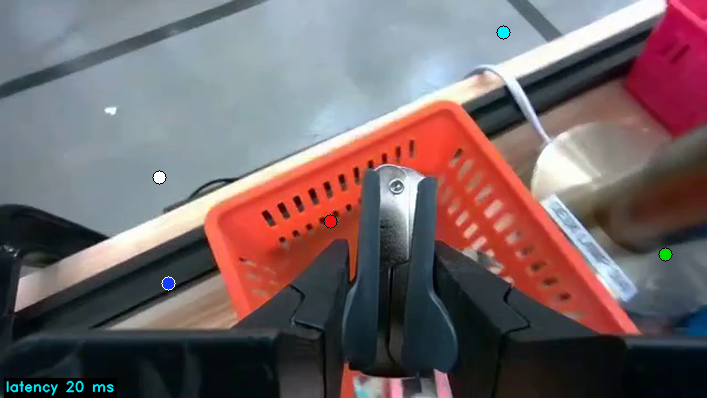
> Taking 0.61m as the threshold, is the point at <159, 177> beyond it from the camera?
yes
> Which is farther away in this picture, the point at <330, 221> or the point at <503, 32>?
the point at <503, 32>
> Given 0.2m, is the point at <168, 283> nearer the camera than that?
yes
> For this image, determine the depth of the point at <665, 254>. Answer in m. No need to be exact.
0.16m
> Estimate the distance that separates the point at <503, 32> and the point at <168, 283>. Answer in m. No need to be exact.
1.49m
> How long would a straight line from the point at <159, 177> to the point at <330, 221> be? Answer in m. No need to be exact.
1.16m
